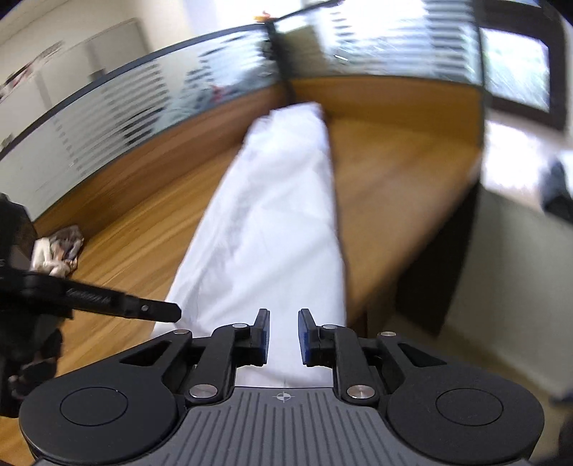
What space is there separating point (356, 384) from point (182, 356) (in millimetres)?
50

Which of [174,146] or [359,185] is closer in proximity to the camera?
[359,185]

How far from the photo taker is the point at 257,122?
0.694 metres

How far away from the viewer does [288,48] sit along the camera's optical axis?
683 mm

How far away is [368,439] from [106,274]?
0.508 m

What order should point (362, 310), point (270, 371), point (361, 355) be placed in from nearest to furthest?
1. point (361, 355)
2. point (270, 371)
3. point (362, 310)

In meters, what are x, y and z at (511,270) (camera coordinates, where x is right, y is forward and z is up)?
(0.596, 0.508, -0.062)

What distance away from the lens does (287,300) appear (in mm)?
251

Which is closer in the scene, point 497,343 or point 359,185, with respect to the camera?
point 359,185

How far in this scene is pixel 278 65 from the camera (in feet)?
2.417

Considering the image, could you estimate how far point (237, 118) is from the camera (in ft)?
2.360

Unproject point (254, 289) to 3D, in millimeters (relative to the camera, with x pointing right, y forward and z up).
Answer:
(-30, 274, -44)

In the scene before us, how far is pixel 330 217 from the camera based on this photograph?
33.3 centimetres

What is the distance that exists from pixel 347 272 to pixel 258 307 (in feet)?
0.339

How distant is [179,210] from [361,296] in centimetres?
40.2

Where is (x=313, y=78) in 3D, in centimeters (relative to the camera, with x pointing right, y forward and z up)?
(8.7, 67.4, 49.5)

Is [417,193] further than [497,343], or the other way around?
[497,343]

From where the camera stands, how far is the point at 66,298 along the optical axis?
5.71 inches

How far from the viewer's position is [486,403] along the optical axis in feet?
0.129

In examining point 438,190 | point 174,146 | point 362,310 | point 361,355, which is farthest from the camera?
point 174,146

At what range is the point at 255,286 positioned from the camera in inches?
10.94

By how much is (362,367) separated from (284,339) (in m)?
0.165

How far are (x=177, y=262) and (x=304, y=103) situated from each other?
2.137 feet
